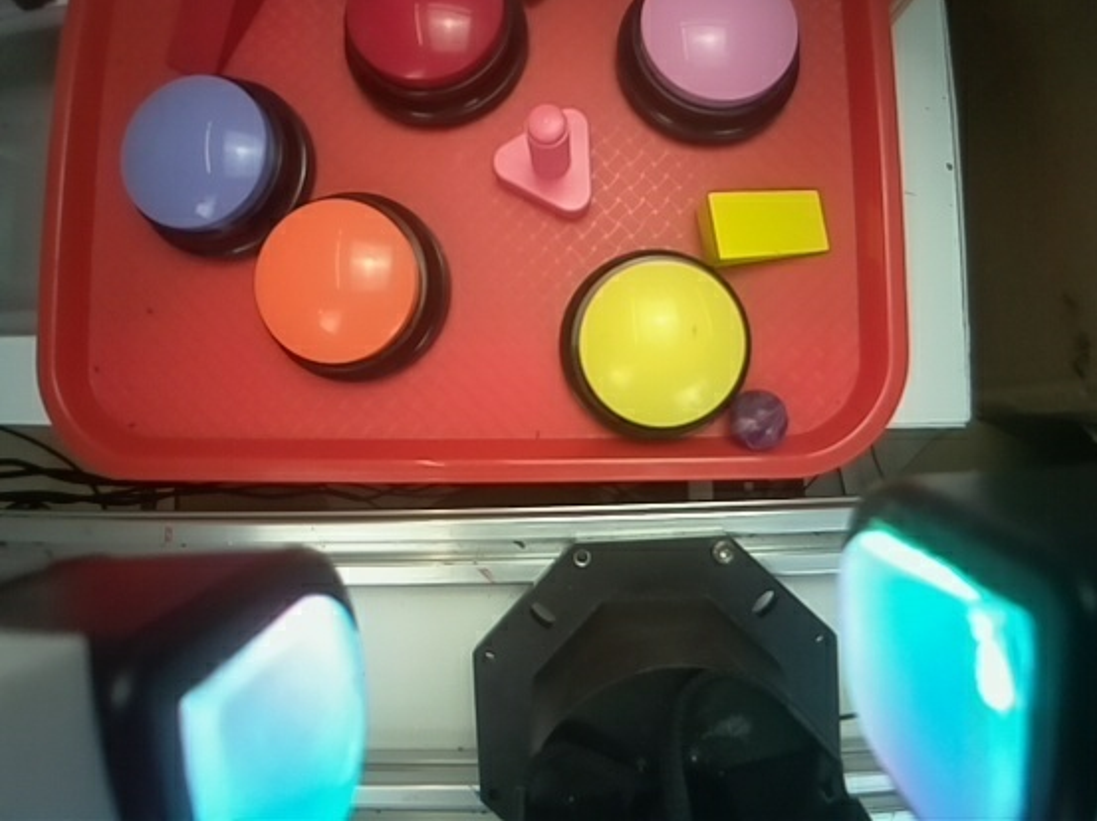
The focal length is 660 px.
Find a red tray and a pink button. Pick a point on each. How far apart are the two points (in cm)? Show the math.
Red tray: pixel (120, 403), depth ~ 29.6 cm
Pink button: pixel (717, 38), depth ~ 27.9 cm
Difference across the image ~ 32.1 cm
Depth difference = 29.6 - 27.9 = 1.7 cm
Total distance = sqrt(difference across the image**2 + depth difference**2) = sqrt(32.1**2 + 1.7**2) = 32.1 cm
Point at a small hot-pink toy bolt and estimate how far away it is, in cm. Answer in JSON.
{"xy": [548, 159], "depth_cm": 26.9}
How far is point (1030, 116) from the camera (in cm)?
30.6
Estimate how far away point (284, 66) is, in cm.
31.0
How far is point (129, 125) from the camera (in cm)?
27.9
